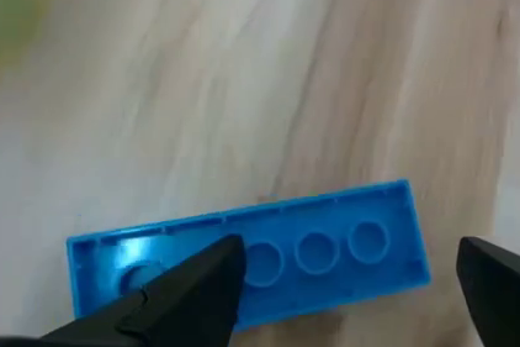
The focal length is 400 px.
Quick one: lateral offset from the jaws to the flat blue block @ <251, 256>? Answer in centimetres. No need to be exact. From here, 3 centimetres left.
